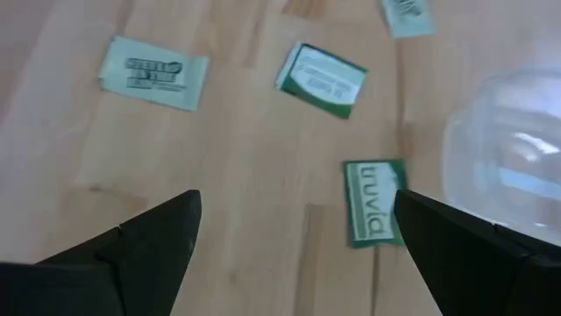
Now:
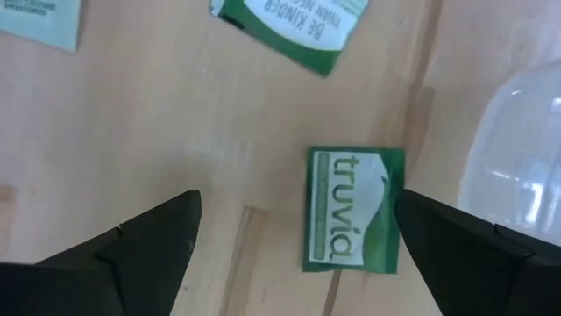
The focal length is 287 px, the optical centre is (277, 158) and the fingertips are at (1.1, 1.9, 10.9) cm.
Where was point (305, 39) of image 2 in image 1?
[332, 99]
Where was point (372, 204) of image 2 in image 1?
[390, 195]
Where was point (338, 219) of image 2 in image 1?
[370, 207]
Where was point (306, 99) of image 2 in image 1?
[337, 133]
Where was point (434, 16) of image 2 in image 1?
[402, 82]
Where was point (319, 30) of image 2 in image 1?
[340, 93]
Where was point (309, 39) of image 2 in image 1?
[335, 98]
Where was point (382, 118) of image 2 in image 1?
[385, 141]
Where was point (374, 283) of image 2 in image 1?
[404, 255]
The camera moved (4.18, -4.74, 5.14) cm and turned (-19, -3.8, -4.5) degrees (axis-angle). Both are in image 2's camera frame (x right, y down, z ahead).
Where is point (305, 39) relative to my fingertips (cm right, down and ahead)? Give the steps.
Same point in image 1: (332, 99)
Lens distortion: small
With the camera's turn undone = (332, 99) rotated by (19, 3.8, 4.5) degrees = (370, -7)
Shift in x = 370 − 305 = 65 px
Pixels from centre = 370 − 277 = 93 px
Depth = (focal length × move right − pixels from centre × move ahead) / shift = (287 × 4.18 − 93 × 5.14) / 65 = (1199.66 − 478.02) / 65 = 721.64 / 65 = 11.1 cm
Right of the camera = (x − centre x) × depth / focal length = (305 − 277) × 11.1 / 287 = 1.1 cm
Down from the camera = (y − centre y) × depth / focal length = (39 − 158) × 11.1 / 287 = -4.6 cm
Offset = (right, down, depth) − fingertips = (1.1, -4.6, 11.1) − (1.1, 1.9, 10.9) = (0.0, -6.5, 0.2) cm
Is that point where the fingertips would close? no
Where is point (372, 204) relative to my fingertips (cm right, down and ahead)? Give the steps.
Same point in image 1: (390, 195)
Lens distortion: small
With the camera's turn undone = (390, 195) rotated by (19, 3.8, 4.5) degrees = (414, 109)
Shift in y = 109 − 204 = -95 px
Pixels from centre = 109 − 158 = -49 px
Depth = (focal length × move down − pixels from centre × move ahead) / shift = (287 × (-4.74) − (-49) × 5.14) / (-95) = (-1360.38 − (-251.86)) / (-95) = -1108.52 / (-95) = 11.7 cm
Right of the camera = (x − centre x) × depth / focal length = (372 − 277) × 11.7 / 287 = 3.9 cm
Down from the camera = (y − centre y) × depth / focal length = (204 − 158) × 11.7 / 287 = 1.9 cm
Offset = (right, down, depth) − fingertips = (3.9, 1.9, 11.7) − (1.1, 1.9, 10.9) = (2.8, 0.0, 0.8) cm
Is that point where the fingertips would close? maybe
